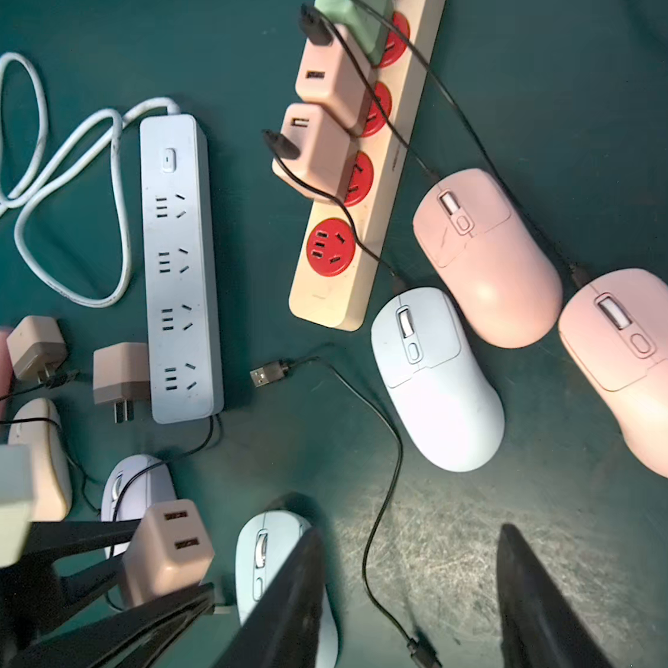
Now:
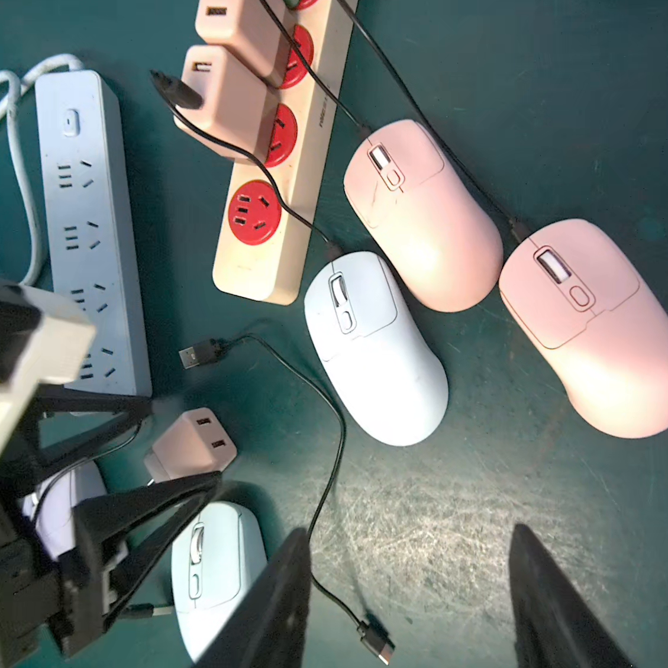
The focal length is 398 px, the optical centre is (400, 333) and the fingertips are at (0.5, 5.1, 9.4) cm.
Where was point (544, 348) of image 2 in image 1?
[603, 390]
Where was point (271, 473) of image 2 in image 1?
[329, 487]
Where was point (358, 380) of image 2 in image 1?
[421, 408]
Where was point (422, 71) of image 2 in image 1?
[490, 122]
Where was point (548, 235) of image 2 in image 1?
[608, 283]
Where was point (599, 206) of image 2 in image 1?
[658, 255]
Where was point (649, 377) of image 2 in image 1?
out of view
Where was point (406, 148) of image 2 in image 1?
[475, 196]
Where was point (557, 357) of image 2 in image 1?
[615, 399]
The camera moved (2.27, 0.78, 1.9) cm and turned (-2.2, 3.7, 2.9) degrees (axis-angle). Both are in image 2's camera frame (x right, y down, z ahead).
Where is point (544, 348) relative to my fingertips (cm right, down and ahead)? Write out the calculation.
In image 1: (603, 390)
Lens distortion: small
Without the rotation = (603, 390) rotated by (2.2, -3.7, -2.9) degrees = (573, 364)
Shift in x = 573 - 544 = 29 px
Pixels from centre = 573 - 400 = 173 px
Depth = (focal length · move right - pixels from centre · move ahead) / shift = (398 · 2.27 - 173 · 1.9) / 29 = (903.46 - 328.7) / 29 = 574.76 / 29 = 19.8 cm
Right of the camera = (x - centre x) · depth / focal length = (544 - 400) · 19.8 / 398 = 7.2 cm
Down from the camera = (y - centre y) · depth / focal length = (348 - 333) · 19.8 / 398 = 0.7 cm
From the fingertips = (right, down, depth) - fingertips = (7.2, 0.7, 19.8) - (0.5, 5.1, 9.4) = (6.7, -4.4, 10.4) cm
Would the fingertips close on that exact spot? no
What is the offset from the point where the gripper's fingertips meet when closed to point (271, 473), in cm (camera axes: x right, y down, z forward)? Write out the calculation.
In image 1: (329, 487)
Lens distortion: small
Without the rotation = (329, 487) rotated by (2.2, -3.7, -2.9) degrees = (311, 476)
Shift in x = 311 - 271 = 40 px
Pixels from centre = 311 - 400 = -89 px
Depth = (focal length · move right - pixels from centre · move ahead) / shift = (398 · 2.27 - (-89) · 1.9) / 40 = (903.46 - (-169.1)) / 40 = 1072.56 / 40 = 26.8 cm
Right of the camera ≈ -8.7 cm
Down from the camera ≈ 8.8 cm
From the fingertips = (right, down, depth) - fingertips = (-8.7, 8.8, 26.8) - (0.5, 5.1, 9.4) = (-9.2, 3.7, 17.4) cm
Would the fingertips close on that exact spot? no
